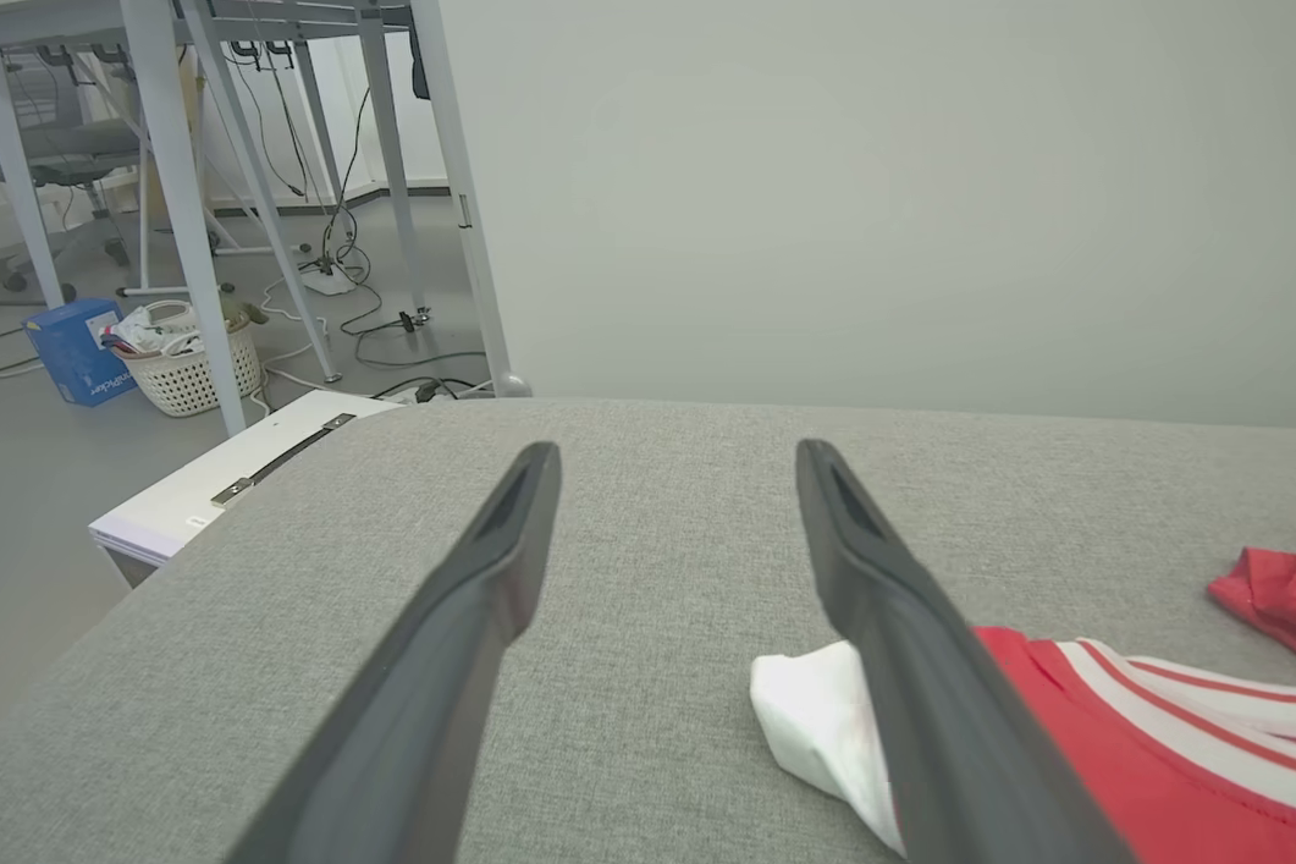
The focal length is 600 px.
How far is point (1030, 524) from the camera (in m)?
0.284
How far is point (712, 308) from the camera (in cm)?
61.9
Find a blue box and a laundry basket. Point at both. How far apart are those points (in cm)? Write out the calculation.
Blue box: at (92, 377), depth ≈ 122.4 cm
Laundry basket: at (172, 380), depth ≈ 114.2 cm
Gap across the image ≈ 25.2 cm
Depth gap = 122.4 - 114.2 = 8.2 cm
Distance = sqrt(gap across the image^2 + depth gap^2) = sqrt(25.2^2 + 8.2^2) = 26.5 cm
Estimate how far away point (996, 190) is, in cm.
50.1
